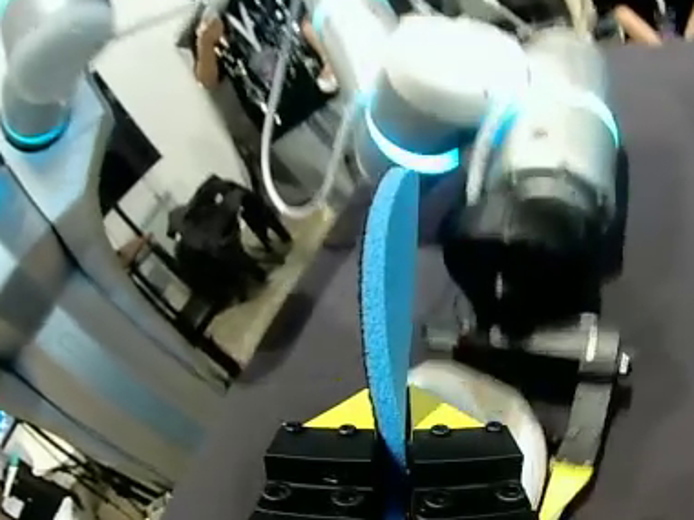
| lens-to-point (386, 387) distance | 0.090 m. |
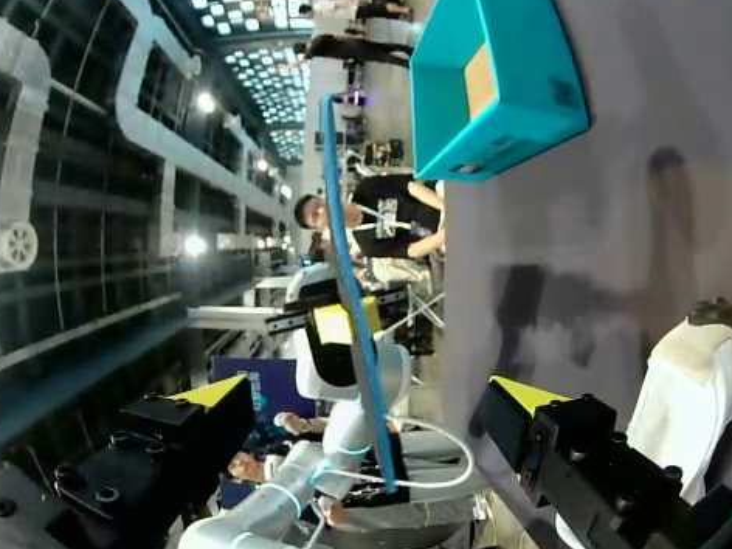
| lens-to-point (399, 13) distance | 3.954 m. |
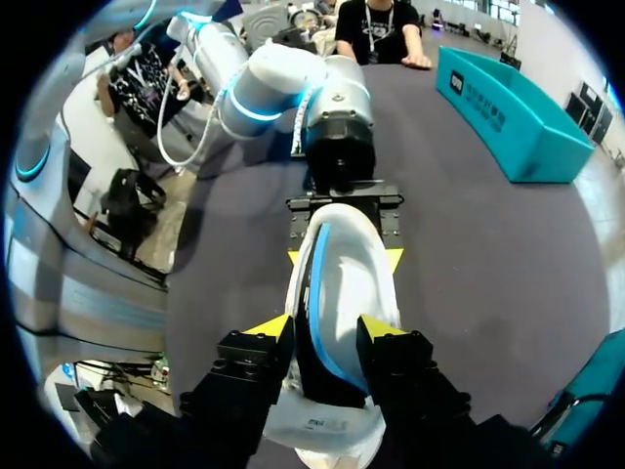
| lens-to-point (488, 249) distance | 0.219 m. |
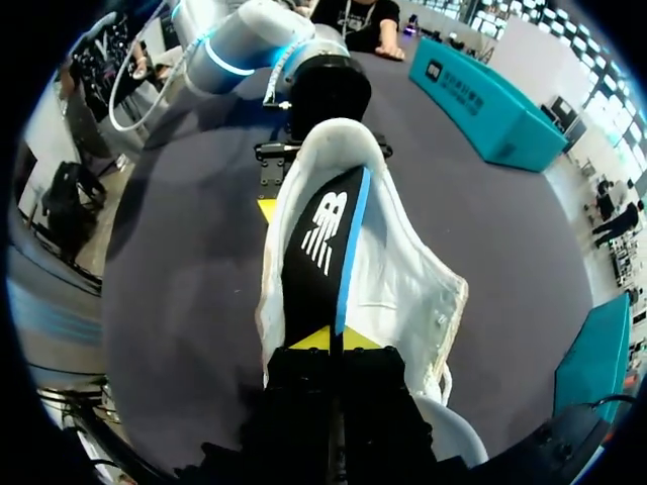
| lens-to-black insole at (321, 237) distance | 0.112 m. |
